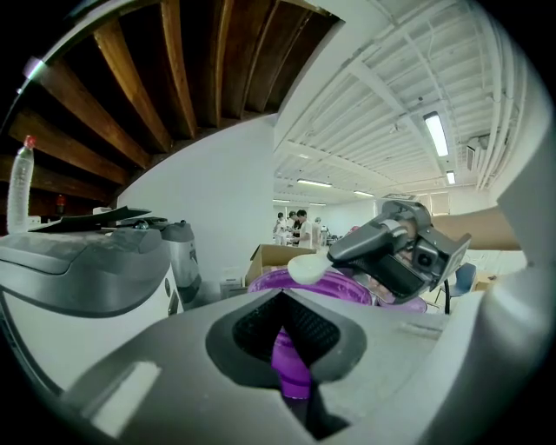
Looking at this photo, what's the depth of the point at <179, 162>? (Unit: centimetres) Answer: 102.9 centimetres
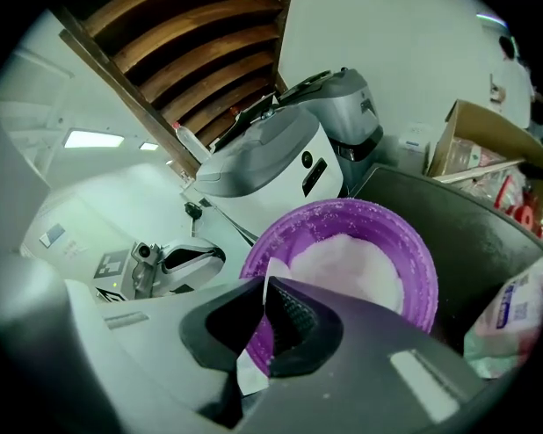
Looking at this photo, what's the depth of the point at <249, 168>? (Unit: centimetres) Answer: 32.0 centimetres
